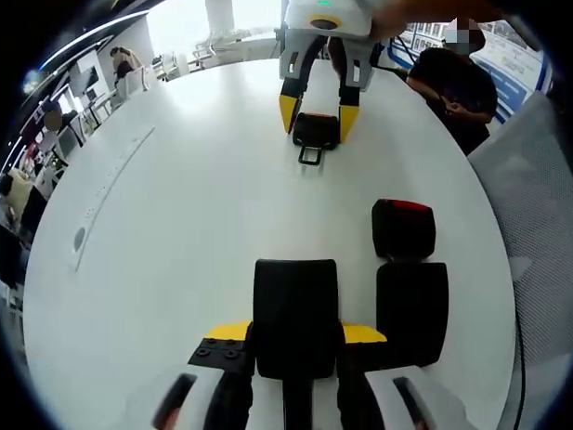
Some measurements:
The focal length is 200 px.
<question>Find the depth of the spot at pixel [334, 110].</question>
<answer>26.8 centimeters</answer>
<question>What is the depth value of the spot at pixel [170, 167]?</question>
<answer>21.3 centimeters</answer>
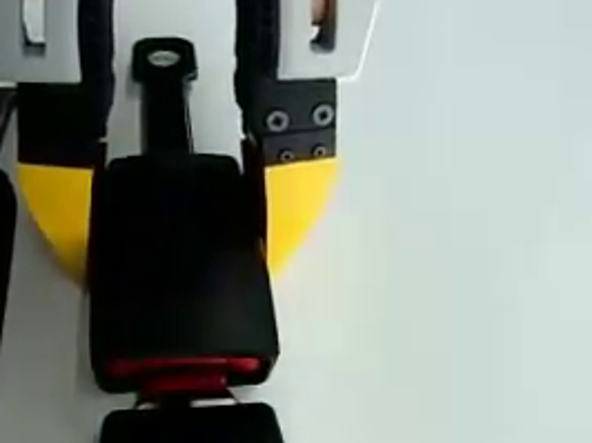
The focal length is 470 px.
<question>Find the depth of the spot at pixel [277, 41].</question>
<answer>10.6 centimeters</answer>
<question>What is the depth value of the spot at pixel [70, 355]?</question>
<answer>13.1 centimeters</answer>
